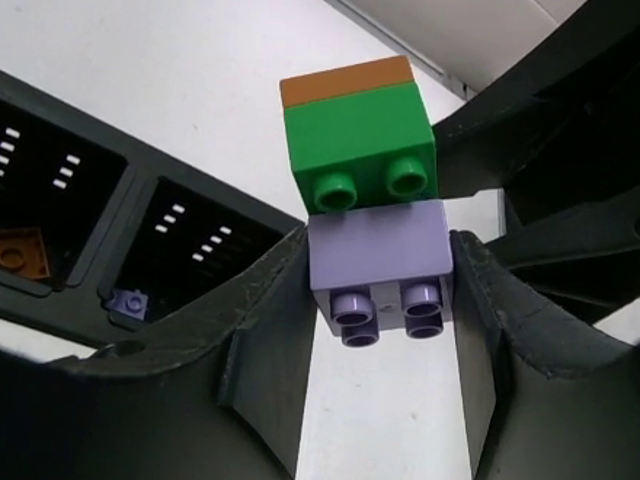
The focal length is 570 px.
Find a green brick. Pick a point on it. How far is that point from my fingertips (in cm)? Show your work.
Where the fingertips would meet: at (383, 242), depth ≈ 14.9 cm
Green brick: at (367, 138), depth ≈ 12.3 cm
Ahead = object depth - fingertip depth = 12.3 - 14.9 = -2.6 cm
Right of the fingertips ≈ -0.2 cm
Down from the fingertips ≈ -2.5 cm
Distance = √(ahead² + right² + down²) = √((-2.6)² + (-0.2)² + (-2.5)²) = 3.6 cm
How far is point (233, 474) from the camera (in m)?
0.07
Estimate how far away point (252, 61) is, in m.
0.57
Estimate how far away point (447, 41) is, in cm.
84.1
